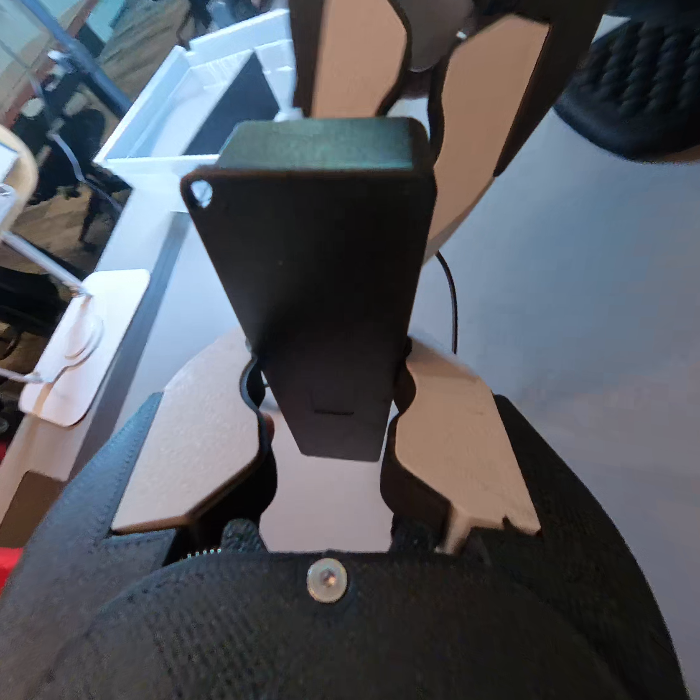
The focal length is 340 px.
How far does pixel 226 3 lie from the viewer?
596mm

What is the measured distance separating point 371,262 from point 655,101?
322 mm

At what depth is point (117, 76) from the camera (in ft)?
11.369

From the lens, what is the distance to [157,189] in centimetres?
43.7

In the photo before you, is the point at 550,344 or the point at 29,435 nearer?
the point at 550,344

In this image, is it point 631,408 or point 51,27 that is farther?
point 51,27

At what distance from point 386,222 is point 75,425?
0.487 m

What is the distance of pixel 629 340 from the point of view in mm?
221

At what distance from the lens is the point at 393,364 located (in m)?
0.103

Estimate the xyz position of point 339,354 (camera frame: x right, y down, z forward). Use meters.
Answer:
(-0.004, 0.001, 0.098)

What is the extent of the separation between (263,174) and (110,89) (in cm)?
80.3

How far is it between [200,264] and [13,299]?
6.091 ft

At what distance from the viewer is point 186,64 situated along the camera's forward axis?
1.546 feet

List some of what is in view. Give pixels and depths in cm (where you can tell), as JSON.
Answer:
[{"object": "black USB hub", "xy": [319, 274], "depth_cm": 7.5}, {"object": "white open box", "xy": [189, 123]}, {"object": "white table", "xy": [580, 318], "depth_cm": 23.6}]

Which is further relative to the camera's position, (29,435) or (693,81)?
(29,435)

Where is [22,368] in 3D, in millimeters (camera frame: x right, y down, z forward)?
(-1951, 112, 1873)

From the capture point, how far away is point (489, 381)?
241mm

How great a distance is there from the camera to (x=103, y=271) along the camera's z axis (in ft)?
1.640
